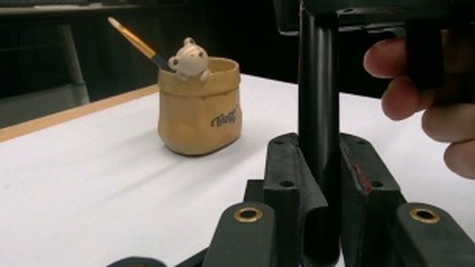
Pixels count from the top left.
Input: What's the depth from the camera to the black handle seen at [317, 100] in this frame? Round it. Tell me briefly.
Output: It's about 3 inches away.
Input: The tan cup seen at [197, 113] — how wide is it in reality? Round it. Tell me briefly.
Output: My estimate is 3 inches.
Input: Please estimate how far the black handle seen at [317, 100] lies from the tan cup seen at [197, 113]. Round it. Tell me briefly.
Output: Close to 9 inches.
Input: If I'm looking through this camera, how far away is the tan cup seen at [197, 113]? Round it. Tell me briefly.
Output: The tan cup seen at [197, 113] sits about 12 inches away.
